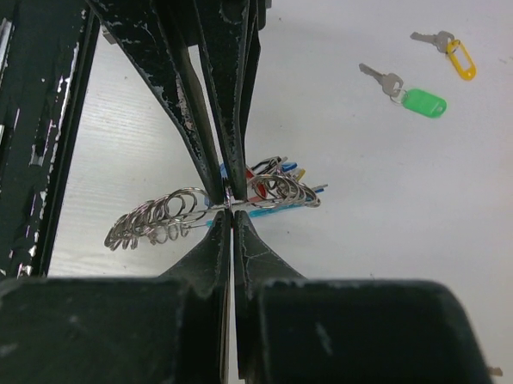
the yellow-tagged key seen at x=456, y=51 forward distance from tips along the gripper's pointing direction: 0.265 meters.
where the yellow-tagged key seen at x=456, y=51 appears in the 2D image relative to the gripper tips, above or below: Above.
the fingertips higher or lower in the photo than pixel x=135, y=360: Higher.
